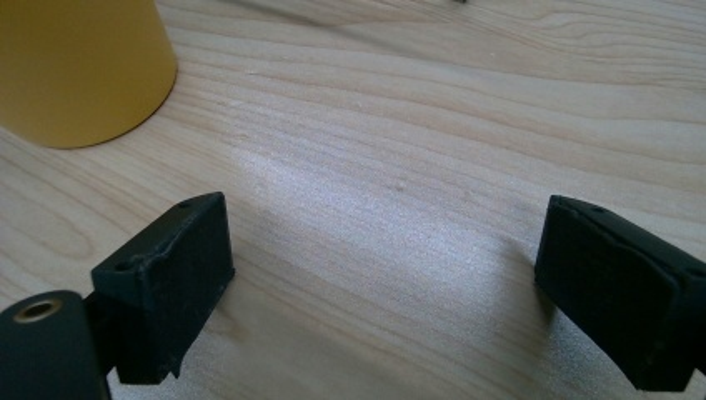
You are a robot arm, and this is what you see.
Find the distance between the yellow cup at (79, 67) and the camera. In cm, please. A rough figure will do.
10 cm
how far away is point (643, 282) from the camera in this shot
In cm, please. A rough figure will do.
6 cm
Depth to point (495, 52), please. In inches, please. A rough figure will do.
5 in
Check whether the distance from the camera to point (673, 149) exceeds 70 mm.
yes
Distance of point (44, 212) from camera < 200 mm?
yes
